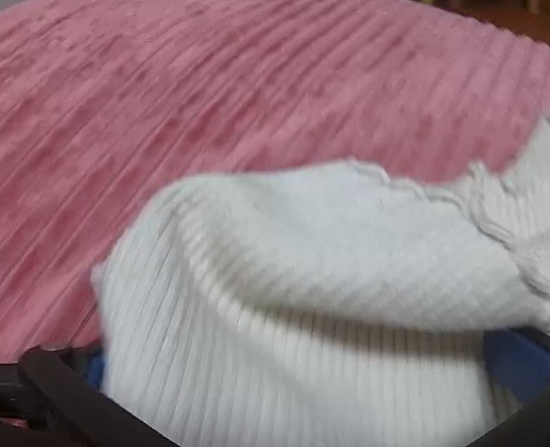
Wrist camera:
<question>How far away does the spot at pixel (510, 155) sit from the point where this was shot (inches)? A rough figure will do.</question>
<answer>8</answer>
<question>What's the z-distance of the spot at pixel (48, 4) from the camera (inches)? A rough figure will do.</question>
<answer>13</answer>
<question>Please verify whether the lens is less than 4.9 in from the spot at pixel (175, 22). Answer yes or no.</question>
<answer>No</answer>
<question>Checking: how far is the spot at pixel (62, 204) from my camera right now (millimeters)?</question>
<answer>198</answer>
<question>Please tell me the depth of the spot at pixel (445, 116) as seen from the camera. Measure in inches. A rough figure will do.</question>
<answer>9</answer>
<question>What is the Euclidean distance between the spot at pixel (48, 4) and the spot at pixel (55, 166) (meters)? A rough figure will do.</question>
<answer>0.19</answer>
